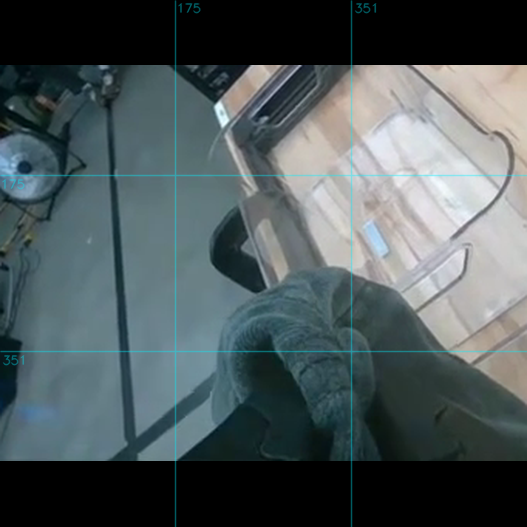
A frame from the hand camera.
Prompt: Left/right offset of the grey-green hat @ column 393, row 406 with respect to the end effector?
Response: 0.006 metres to the right

